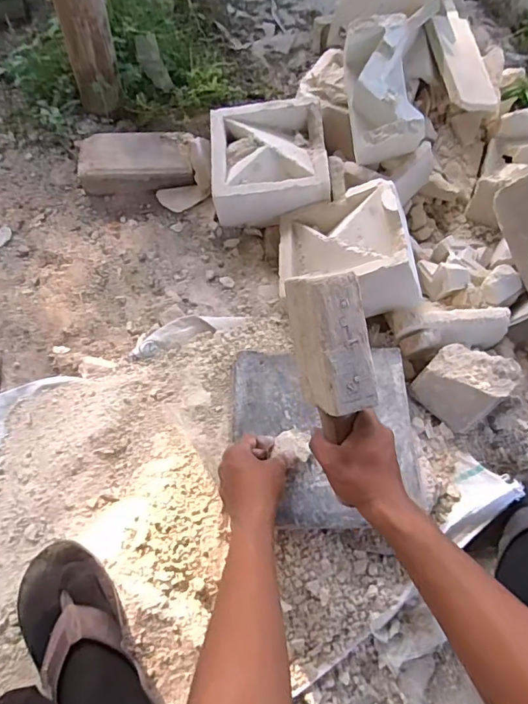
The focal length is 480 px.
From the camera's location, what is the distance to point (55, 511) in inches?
24.06

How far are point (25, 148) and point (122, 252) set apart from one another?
1.155 feet

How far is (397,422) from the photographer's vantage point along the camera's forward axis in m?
0.651

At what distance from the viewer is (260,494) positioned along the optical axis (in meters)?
0.495

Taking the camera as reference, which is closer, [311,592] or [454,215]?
[311,592]

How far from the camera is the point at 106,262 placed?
33.43 inches

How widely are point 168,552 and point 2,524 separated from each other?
23.0 cm

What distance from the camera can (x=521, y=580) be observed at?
580 millimetres

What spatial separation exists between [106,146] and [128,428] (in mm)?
544

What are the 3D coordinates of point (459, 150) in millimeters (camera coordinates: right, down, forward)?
(389, -401, 951)

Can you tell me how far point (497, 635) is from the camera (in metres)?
0.352

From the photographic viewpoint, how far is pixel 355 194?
79.1 centimetres

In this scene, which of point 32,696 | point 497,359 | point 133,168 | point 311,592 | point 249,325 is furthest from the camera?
point 133,168

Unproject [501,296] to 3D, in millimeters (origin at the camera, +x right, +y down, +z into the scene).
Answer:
(385, -90, 773)

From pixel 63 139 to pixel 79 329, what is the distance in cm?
44.4

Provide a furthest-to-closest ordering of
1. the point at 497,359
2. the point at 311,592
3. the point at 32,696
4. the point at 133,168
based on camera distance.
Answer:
1. the point at 133,168
2. the point at 497,359
3. the point at 311,592
4. the point at 32,696

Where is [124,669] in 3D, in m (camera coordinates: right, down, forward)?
(-0.146, 0.333, 0.499)

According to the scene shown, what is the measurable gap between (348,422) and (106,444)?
1.136 feet

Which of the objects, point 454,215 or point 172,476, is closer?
point 172,476

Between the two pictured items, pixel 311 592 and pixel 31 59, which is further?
pixel 31 59

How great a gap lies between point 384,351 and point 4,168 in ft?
2.713

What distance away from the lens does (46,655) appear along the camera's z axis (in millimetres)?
507

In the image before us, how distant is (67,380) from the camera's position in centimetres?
73.2
